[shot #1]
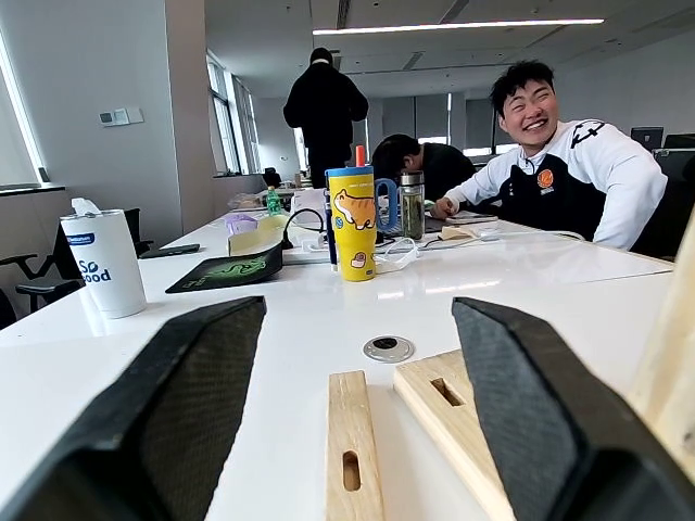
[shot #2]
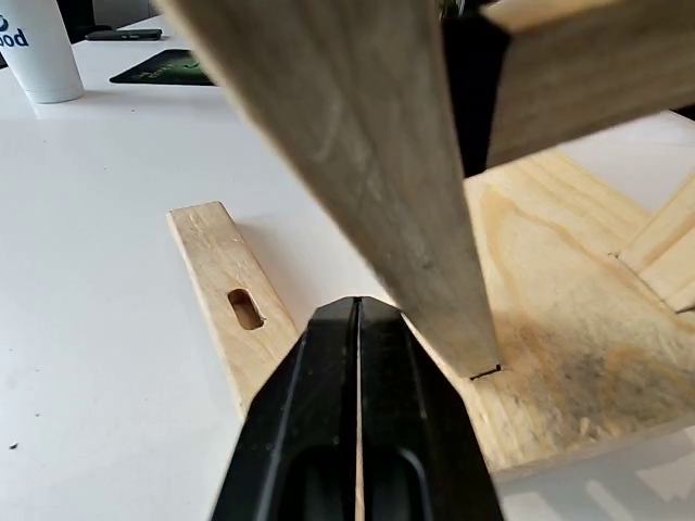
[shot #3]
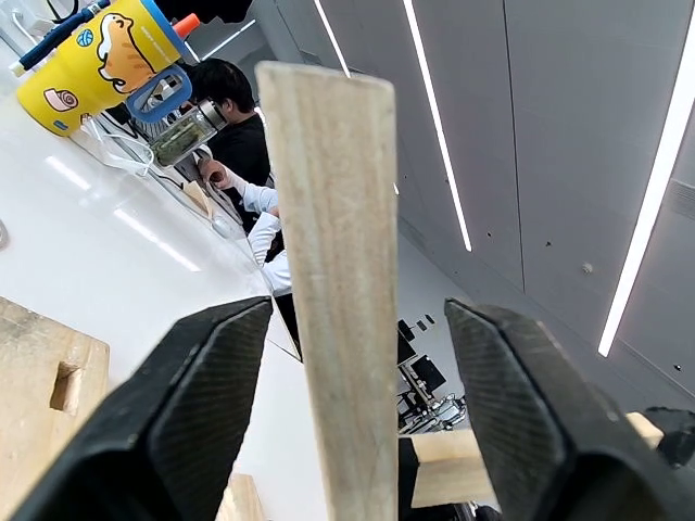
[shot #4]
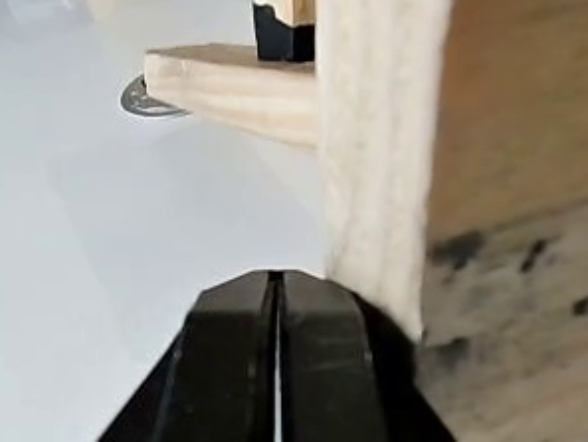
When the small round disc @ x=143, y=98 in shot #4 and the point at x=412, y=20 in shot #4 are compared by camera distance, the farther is the small round disc @ x=143, y=98 in shot #4.
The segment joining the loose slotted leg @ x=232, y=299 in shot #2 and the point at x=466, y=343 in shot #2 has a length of 111 mm.
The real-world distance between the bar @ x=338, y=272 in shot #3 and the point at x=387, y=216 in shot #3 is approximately 20 mm.
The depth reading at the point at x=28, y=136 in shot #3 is 366 mm.
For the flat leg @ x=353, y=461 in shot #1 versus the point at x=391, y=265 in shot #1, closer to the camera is the flat leg @ x=353, y=461 in shot #1.
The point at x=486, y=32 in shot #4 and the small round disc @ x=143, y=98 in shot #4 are 262 mm apart.
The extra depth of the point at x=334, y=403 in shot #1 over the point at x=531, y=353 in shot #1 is 203 mm.
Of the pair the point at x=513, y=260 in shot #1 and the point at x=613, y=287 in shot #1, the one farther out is the point at x=513, y=260 in shot #1.
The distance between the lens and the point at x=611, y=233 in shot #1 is 824 mm.
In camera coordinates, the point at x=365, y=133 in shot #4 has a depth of 78 mm.
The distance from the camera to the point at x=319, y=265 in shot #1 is 764 mm.
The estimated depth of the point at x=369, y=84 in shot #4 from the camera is 75 mm.
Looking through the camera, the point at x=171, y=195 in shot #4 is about 238 mm away.
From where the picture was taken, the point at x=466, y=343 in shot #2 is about 95 mm away.
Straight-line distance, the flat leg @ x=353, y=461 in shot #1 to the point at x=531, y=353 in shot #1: 191 mm.
